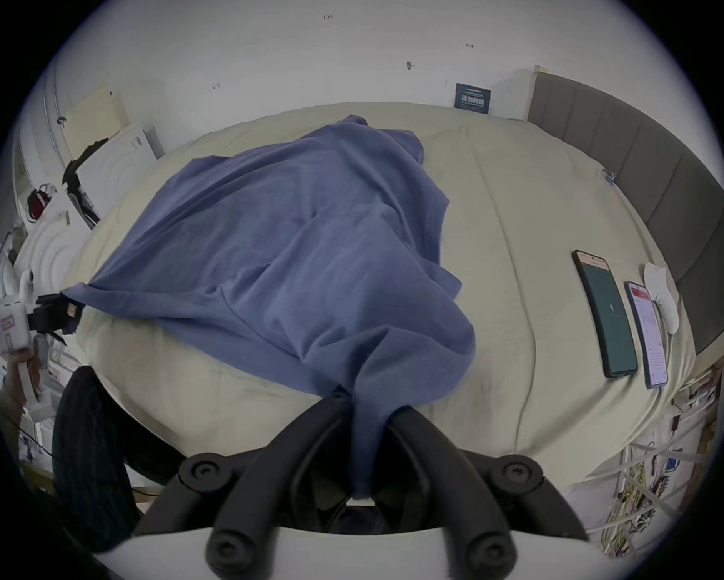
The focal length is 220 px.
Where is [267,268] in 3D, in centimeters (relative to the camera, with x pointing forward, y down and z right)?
(18.1, -2.0, -8.4)

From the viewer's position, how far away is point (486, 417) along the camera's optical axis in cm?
11.8

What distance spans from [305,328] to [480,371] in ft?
0.424

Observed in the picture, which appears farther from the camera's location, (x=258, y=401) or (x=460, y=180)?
(x=460, y=180)

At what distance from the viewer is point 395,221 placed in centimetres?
19.8

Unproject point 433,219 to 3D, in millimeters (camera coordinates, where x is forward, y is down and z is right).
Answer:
(200, -70, 70)

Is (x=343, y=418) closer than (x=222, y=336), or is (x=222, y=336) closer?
(x=343, y=418)

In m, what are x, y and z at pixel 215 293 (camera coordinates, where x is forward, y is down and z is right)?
(0.173, 0.003, -0.136)

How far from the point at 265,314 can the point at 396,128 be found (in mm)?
470

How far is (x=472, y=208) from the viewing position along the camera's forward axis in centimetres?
23.2

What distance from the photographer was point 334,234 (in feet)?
0.630

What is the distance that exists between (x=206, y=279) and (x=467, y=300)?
0.249 metres

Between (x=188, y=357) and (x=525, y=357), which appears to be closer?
(x=525, y=357)

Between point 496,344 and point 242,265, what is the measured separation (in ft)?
0.771

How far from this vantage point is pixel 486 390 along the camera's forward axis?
12.9 cm

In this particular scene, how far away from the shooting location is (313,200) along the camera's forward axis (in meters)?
0.232

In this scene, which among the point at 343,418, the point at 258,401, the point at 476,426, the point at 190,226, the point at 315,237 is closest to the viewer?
the point at 343,418

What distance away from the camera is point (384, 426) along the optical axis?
73 mm

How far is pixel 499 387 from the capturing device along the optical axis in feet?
0.420

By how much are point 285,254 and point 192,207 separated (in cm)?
23.2

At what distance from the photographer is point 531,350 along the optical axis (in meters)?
0.139

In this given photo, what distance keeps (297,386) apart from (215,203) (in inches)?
11.28

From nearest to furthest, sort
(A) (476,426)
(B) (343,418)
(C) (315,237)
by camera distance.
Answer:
1. (B) (343,418)
2. (A) (476,426)
3. (C) (315,237)
